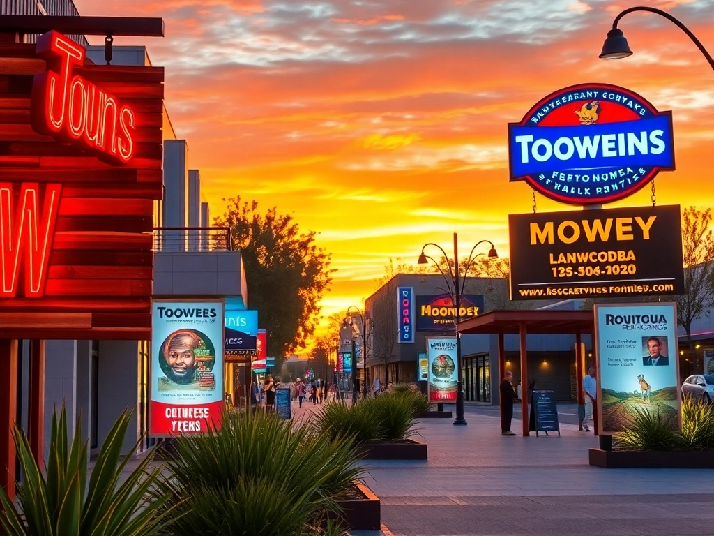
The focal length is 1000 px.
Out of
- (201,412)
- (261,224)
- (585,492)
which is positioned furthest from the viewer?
(261,224)

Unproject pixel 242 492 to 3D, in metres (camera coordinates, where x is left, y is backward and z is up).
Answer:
(0.86, -7.50, -1.68)

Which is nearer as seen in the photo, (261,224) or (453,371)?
(453,371)

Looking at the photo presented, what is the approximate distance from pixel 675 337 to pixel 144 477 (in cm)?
1131

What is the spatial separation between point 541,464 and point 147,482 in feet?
48.0

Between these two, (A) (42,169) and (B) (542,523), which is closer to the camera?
(A) (42,169)

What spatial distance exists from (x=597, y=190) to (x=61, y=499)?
17.9 metres

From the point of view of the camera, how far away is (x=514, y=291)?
22153 millimetres

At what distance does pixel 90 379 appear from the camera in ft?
72.0

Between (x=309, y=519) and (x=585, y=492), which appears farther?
(x=585, y=492)

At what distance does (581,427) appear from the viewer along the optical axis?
3055cm

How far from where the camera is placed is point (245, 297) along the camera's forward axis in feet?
111

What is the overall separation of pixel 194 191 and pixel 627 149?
26.8 meters

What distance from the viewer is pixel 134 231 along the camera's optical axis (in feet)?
26.9

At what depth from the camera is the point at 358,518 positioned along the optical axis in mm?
10799

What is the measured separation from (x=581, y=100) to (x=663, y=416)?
7.31 m

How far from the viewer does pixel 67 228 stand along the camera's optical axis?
8.03 m

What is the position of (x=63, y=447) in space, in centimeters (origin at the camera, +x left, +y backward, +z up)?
(173, -586, -105)

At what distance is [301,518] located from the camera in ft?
25.6

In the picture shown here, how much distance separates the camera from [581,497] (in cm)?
1420

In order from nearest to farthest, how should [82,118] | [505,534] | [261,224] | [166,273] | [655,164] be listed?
[82,118], [505,534], [655,164], [166,273], [261,224]

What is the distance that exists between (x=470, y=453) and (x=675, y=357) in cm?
522

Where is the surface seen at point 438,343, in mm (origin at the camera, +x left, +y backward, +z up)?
(-3464, -42516, -3172)
